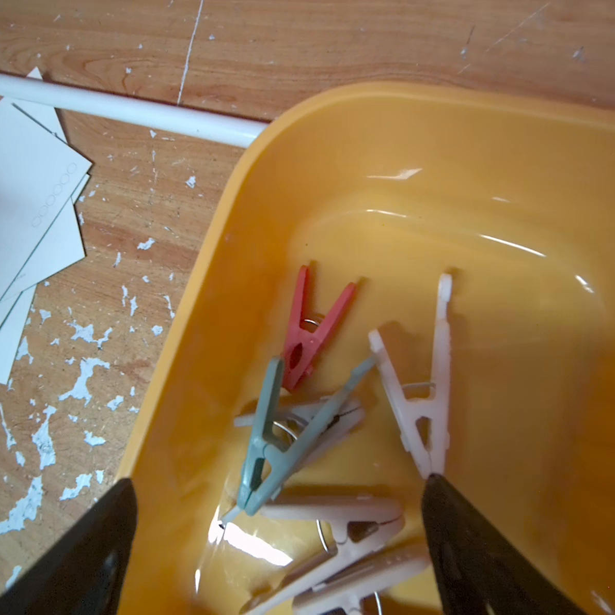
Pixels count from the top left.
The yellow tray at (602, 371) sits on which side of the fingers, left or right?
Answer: Right, as far as I can tell.
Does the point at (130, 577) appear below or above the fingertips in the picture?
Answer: The point at (130, 577) appears below the fingertips in the picture.
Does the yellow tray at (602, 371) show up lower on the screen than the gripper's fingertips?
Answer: No.
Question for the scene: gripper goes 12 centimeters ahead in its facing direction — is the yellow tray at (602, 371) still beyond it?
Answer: no
